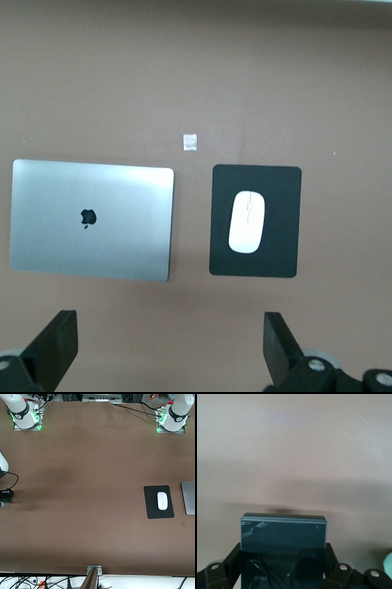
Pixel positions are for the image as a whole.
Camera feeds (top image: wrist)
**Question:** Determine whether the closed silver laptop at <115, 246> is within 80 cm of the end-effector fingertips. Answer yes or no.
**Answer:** yes

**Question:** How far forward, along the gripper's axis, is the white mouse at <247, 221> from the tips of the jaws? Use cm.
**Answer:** ~42.4 cm

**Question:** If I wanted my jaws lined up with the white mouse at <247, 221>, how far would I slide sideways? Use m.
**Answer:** right 0.114 m

